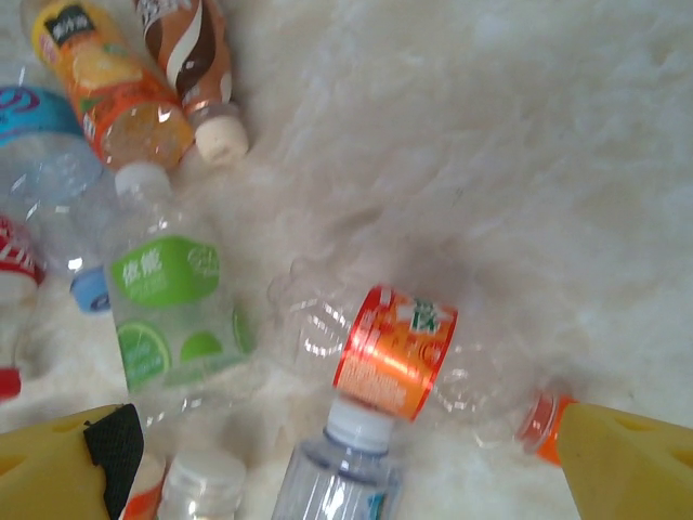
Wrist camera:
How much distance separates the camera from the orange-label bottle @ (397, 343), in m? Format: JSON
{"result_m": 0.181}

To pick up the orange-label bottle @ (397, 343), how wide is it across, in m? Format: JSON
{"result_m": 0.040}

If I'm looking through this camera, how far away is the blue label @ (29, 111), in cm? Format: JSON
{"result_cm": 27.9}

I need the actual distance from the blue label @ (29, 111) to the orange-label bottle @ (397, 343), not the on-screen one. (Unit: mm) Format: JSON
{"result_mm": 286}

